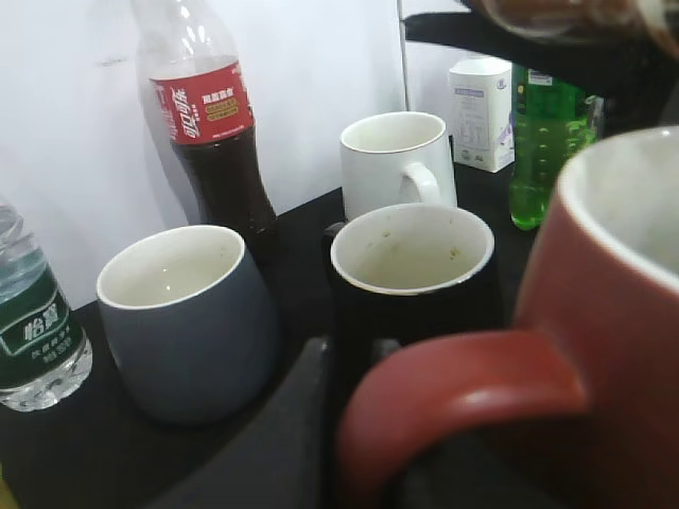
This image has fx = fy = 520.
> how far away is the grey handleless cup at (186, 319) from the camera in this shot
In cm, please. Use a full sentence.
Seen from the camera, the grey handleless cup at (186, 319) lies at a depth of 24.9 cm.
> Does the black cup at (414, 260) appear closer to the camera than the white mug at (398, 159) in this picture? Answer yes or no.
yes
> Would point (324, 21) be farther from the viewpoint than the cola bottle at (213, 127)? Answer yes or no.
yes
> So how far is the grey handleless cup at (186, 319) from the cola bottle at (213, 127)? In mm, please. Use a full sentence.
The grey handleless cup at (186, 319) and the cola bottle at (213, 127) sit about 146 mm from each other.
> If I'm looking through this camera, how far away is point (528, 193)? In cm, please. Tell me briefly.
Point (528, 193) is at a depth of 38.4 cm.
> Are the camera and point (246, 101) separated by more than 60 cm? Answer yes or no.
no
